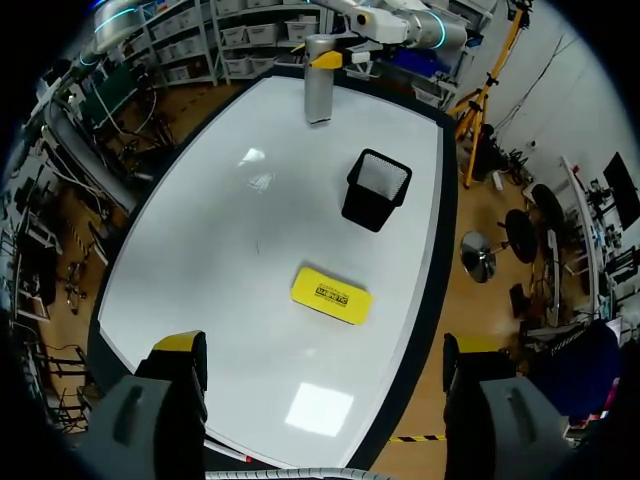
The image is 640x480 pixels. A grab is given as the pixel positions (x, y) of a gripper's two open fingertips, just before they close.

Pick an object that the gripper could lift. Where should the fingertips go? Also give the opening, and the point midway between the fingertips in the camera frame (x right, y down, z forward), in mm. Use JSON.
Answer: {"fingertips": [[344, 182], [401, 208]], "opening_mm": 90, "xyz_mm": [68, -71, 290]}

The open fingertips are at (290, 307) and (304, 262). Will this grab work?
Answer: No

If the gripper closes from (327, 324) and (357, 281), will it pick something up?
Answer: Yes

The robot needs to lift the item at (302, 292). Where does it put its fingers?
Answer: [[321, 320], [339, 276]]

